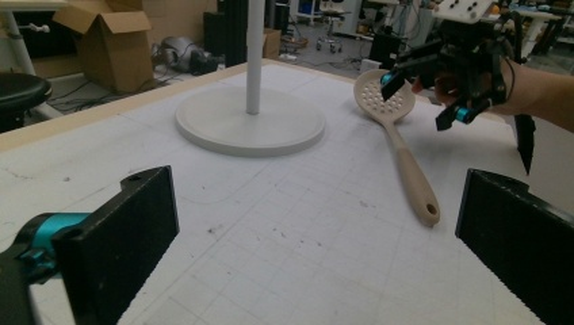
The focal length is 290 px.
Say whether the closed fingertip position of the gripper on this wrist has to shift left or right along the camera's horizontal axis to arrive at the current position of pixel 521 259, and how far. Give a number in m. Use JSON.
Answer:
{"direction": "right", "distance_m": 0.045}

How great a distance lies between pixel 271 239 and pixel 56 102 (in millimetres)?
2188

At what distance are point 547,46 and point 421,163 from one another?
5.420 metres

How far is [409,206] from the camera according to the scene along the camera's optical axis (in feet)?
0.993

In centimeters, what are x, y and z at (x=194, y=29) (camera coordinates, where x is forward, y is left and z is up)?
(299.6, 95.2, 136.9)

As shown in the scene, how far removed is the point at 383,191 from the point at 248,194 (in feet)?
0.480

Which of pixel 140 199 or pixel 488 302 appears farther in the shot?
pixel 488 302

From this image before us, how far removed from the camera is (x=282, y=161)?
0.349 meters

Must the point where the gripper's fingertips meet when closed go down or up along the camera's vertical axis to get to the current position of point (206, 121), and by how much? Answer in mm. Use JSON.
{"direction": "up", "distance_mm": 62}

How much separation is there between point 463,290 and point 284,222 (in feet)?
0.482

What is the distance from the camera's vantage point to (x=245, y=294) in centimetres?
19.6

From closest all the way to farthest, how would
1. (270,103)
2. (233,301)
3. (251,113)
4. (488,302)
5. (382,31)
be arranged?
(233,301), (488,302), (251,113), (270,103), (382,31)

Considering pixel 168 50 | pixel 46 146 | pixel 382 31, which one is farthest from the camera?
pixel 382 31

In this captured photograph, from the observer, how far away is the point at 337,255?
23.6 cm

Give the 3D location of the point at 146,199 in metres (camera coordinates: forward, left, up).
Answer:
(0.074, 0.035, -0.009)

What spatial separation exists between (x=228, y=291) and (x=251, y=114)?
27.4 cm

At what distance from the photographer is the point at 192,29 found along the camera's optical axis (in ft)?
9.753

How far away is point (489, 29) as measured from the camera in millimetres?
316

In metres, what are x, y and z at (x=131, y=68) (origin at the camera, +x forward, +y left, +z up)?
(2.044, 1.086, 0.660)

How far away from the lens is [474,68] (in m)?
0.338

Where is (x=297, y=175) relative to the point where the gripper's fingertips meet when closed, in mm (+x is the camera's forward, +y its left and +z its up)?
(214, -1, -7)

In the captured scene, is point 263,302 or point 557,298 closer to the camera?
point 557,298

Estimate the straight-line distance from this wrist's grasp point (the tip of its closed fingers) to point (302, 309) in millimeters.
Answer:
118

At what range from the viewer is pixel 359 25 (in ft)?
13.388

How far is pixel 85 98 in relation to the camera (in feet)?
6.358

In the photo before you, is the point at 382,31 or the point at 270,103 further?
the point at 382,31

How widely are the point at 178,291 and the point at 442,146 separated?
40.7 centimetres
